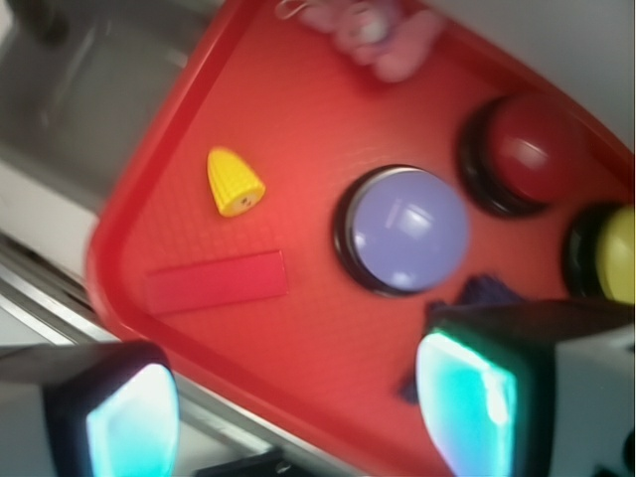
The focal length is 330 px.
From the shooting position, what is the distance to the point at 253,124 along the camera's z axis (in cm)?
21.9

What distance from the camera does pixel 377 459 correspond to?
8.44 inches

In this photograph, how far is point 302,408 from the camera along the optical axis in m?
0.216

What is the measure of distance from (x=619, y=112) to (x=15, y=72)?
0.452 m

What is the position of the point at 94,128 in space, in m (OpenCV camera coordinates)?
(-0.141, -0.078, 0.215)

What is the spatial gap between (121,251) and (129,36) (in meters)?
0.151

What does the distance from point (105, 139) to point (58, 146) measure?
35mm

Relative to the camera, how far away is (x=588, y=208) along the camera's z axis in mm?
228

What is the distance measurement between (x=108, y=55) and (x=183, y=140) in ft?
0.275

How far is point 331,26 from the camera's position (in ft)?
0.706

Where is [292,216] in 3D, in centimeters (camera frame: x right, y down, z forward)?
(-0.6, -1.8, 21.9)

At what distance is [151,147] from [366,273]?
0.508ft

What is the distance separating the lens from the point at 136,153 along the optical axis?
20.1 centimetres

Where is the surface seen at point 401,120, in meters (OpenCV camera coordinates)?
(0.069, -0.084, 0.223)

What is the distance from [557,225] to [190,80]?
27.5 cm

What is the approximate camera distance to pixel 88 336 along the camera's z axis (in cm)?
20.6

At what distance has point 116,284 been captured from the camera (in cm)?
20.9

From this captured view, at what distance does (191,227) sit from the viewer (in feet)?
0.709
